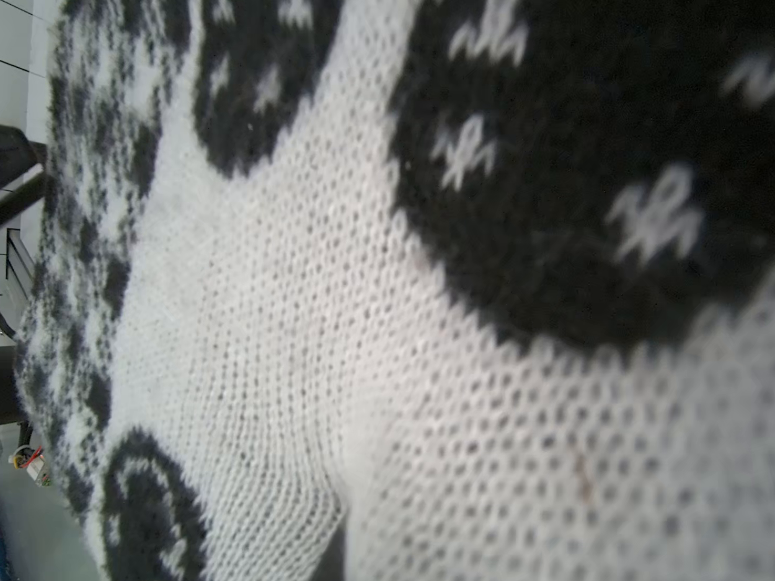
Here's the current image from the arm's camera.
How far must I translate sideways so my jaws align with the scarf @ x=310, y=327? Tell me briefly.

Approximately 0.026 meters to the left.

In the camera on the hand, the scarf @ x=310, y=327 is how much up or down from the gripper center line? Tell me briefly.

Roughly 0.050 meters up.

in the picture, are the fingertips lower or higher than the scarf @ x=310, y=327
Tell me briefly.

In the picture, the fingertips appear lower than the scarf @ x=310, y=327.

